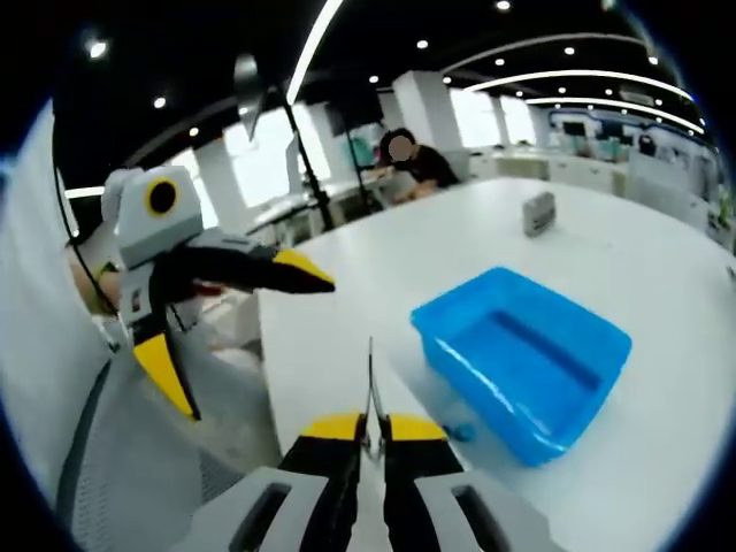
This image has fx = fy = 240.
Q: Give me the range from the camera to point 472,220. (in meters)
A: 0.532 m.
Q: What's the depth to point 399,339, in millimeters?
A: 265 mm.
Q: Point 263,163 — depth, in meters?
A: 3.231 m.
